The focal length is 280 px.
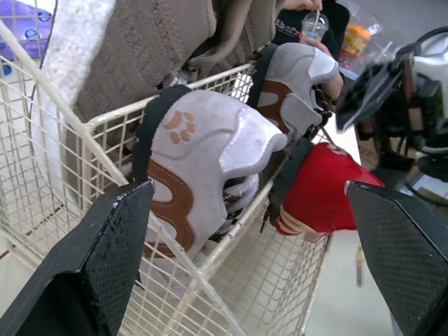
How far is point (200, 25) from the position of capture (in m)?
0.140

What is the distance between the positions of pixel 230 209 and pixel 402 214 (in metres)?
0.099

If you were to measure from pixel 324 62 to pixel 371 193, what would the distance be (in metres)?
0.166

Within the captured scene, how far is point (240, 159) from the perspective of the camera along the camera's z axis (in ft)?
0.432

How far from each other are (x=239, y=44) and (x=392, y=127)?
0.140 meters

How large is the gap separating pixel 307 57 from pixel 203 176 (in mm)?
146

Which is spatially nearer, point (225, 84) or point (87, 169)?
point (87, 169)

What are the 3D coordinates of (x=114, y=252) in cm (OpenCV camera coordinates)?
(-2.7, 2.0, 6.7)

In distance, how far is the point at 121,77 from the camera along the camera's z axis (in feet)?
0.490

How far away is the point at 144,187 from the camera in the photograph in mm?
91

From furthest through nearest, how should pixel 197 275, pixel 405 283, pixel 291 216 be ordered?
pixel 291 216 → pixel 197 275 → pixel 405 283

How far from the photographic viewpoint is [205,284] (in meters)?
0.130

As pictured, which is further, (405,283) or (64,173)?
(64,173)

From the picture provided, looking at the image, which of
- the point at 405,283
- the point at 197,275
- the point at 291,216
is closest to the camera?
the point at 405,283

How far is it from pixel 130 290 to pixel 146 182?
0.110 feet

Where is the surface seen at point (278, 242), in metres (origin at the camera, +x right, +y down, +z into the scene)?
(0.066, 0.092, 0.345)

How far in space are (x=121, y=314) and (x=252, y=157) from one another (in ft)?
0.277

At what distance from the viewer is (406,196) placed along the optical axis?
0.074m

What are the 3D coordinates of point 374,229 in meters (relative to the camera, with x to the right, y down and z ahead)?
(0.046, 0.018, 0.084)

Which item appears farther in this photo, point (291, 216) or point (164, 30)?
point (291, 216)

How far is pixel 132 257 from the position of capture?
0.260 ft

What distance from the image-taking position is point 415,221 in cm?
6.5

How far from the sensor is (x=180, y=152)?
0.136m
